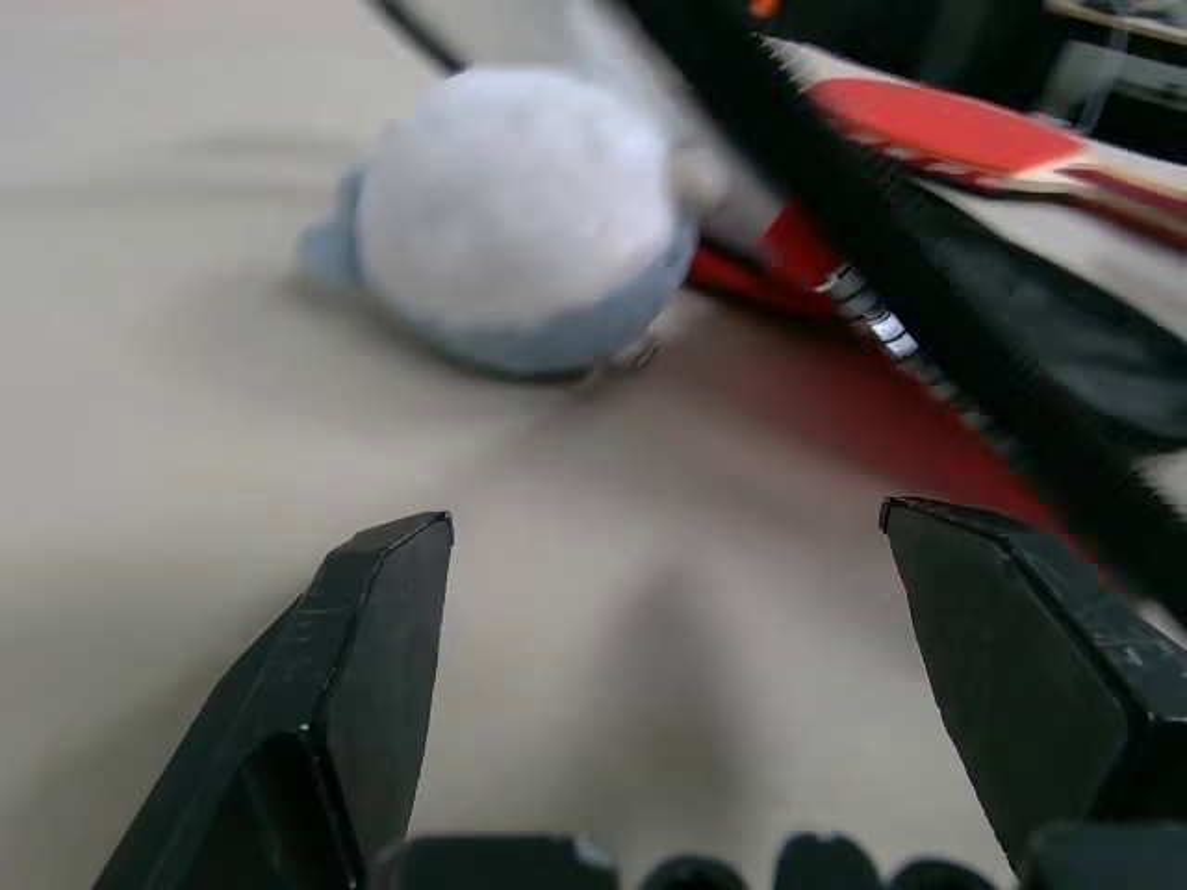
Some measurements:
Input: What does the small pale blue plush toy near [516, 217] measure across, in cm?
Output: About 6.8 centimeters.
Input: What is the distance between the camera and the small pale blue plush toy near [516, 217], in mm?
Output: 142 millimeters from the camera.
